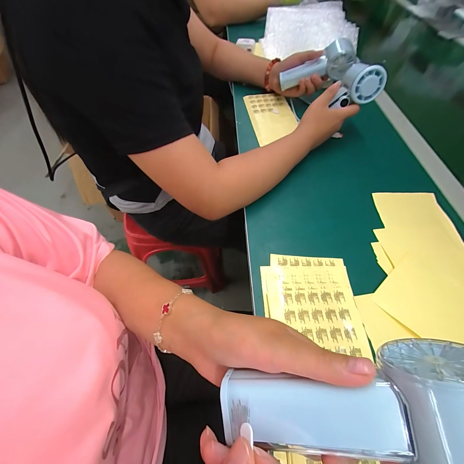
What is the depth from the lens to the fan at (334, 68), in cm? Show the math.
Edges: (280, 72), (382, 91)
Physical size across the line of sight ≈ 21.0 cm
Size in pixels = √((382 − 280)² + (91 − 72)²) = 104 px
Focal length ≈ 220 px
Distance = focal length × physical size ÷ size in pixels = 220 × 21.0 ÷ 104 = 44.4 cm
